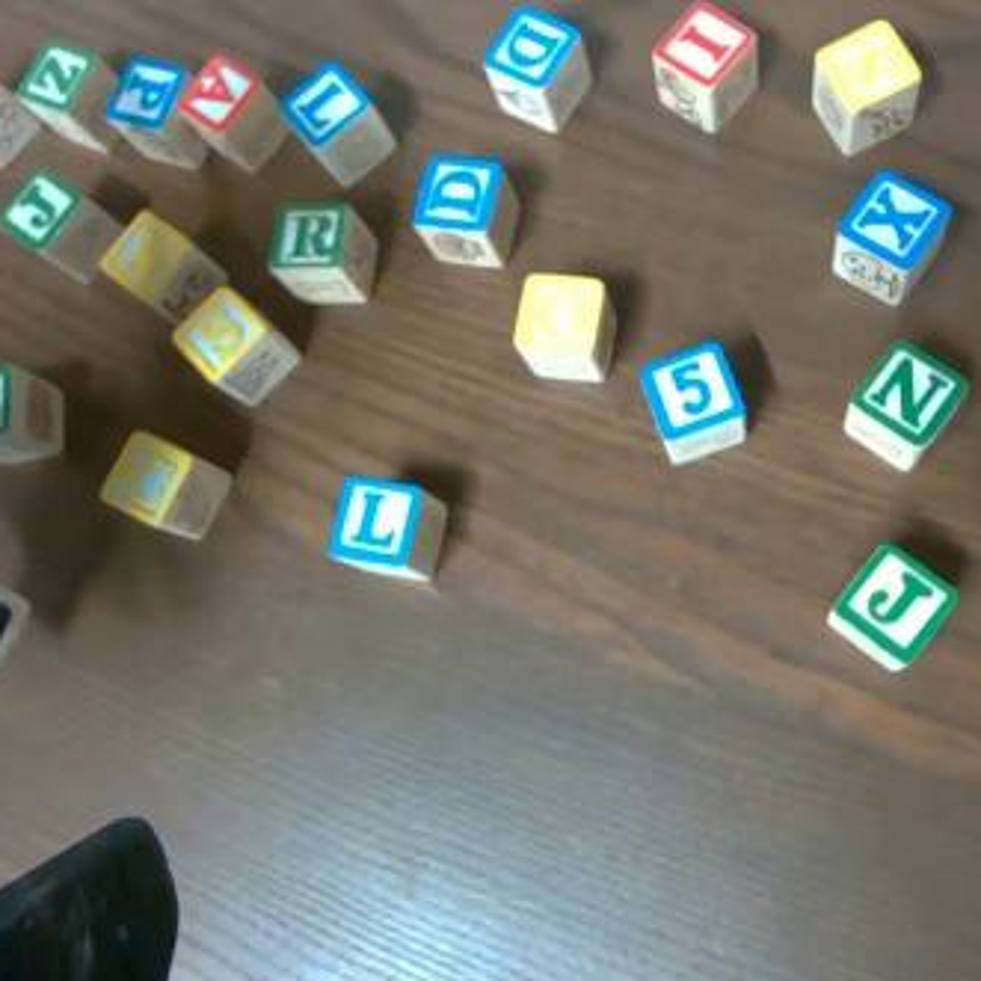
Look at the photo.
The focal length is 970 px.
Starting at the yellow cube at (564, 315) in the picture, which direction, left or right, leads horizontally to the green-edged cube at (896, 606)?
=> Right
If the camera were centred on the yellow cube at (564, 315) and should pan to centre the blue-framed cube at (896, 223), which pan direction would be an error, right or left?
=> Left
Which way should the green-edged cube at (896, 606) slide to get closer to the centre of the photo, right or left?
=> Left
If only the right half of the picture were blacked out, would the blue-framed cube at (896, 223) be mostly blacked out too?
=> Yes
